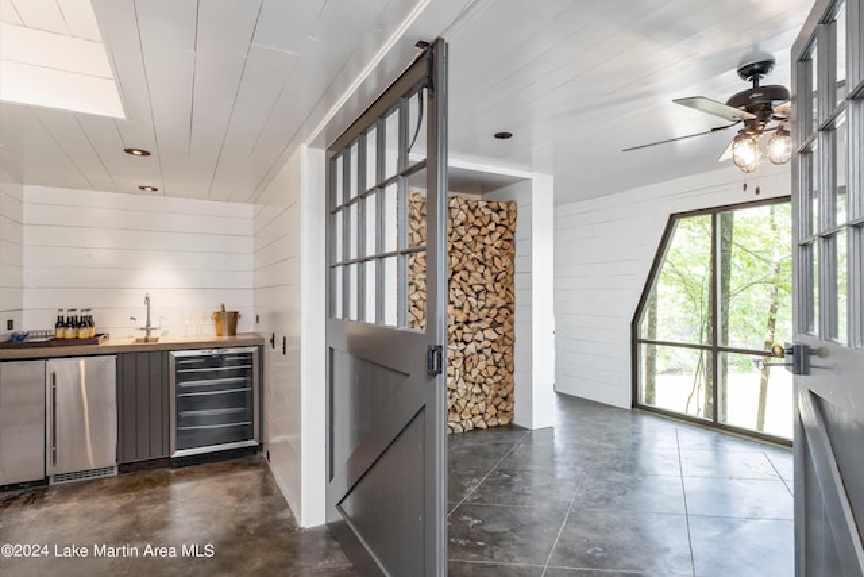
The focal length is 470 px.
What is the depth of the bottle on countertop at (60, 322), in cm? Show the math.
Endpoints: (60, 308), (59, 339)
Real span ≈ 24.2 cm
Span in pixels = √((60 - 59)² + (339 - 308)²) = 31 px
Depth = focal length · real span / span in pixels = 470 · 24.2 / 31 = 366.9 cm
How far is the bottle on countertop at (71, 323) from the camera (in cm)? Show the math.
Endpoints: (72, 308), (70, 339)
Real span ≈ 24.8 cm
Span in pixels = √((72 - 70)² + (339 - 308)²) = 31 px
Depth = focal length · real span / span in pixels = 470 · 24.8 / 31 = 376.0 cm
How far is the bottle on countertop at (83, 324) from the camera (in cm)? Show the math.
Endpoints: (84, 309), (83, 338)
Real span ≈ 23.6 cm
Span in pixels = √((84 - 83)² + (338 - 309)²) = 29 px
Depth = focal length · real span / span in pixels = 470 · 23.6 / 29 = 382.5 cm
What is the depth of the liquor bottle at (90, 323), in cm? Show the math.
Endpoints: (89, 308), (90, 338)
Real span ≈ 24.5 cm
Span in pixels = √((90 - 89)² + (338 - 308)²) = 30 px
Depth = focal length · real span / span in pixels = 470 · 24.5 / 30 = 383.8 cm
